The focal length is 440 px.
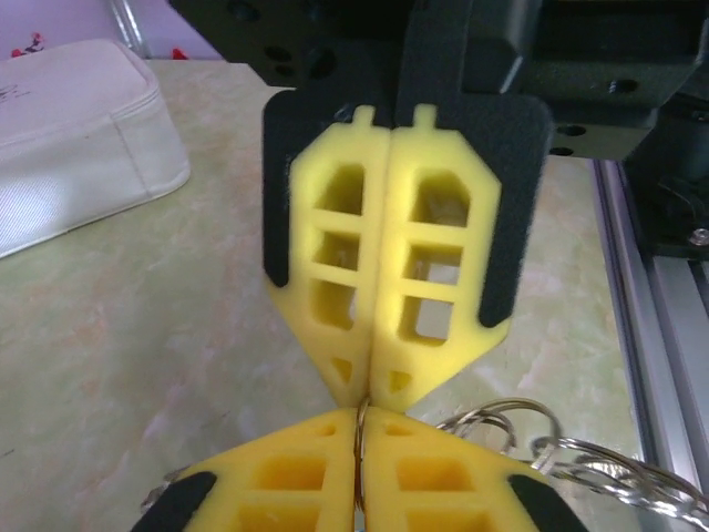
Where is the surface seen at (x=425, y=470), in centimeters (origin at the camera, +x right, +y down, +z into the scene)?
(1.2, 3.4, 7.2)

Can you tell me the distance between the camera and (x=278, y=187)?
0.281ft

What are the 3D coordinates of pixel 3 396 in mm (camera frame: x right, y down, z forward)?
(-220, 82, 270)

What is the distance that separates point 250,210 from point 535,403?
0.278m

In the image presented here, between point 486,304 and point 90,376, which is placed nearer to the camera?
point 486,304

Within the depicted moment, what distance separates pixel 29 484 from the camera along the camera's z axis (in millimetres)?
230

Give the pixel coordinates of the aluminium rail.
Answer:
(665,334)

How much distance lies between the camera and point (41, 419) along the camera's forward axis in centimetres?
25.7

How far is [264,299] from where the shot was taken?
1.024 ft

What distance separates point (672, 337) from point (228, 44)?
293 millimetres

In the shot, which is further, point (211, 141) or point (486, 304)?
point (211, 141)

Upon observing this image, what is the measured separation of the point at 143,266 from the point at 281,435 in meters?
0.316

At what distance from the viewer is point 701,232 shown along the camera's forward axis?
1.018ft

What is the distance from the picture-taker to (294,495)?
6.0 centimetres

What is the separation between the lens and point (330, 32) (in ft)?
0.278

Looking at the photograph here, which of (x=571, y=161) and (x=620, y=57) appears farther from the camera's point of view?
(x=571, y=161)

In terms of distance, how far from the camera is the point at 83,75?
0.413m

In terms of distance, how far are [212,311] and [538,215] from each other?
0.265 meters
